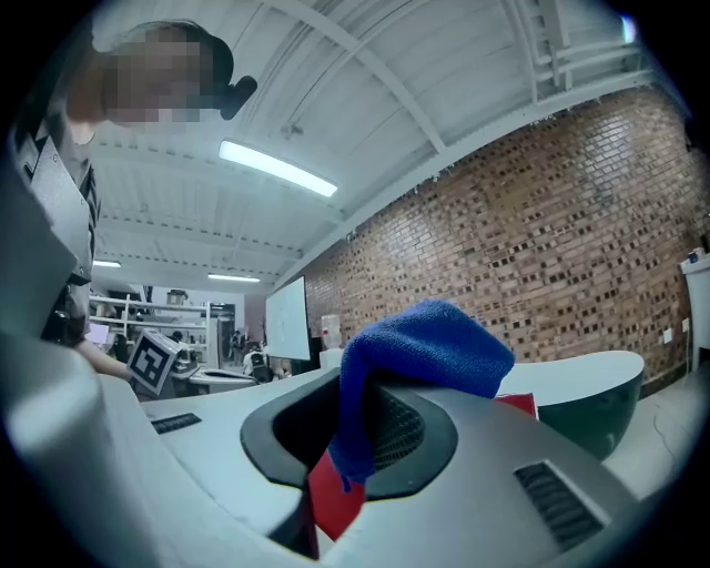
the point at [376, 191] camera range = 2.65 metres
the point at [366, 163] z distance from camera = 2.11 metres
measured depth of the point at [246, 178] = 1.96 metres
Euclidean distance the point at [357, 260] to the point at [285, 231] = 1.97 metres
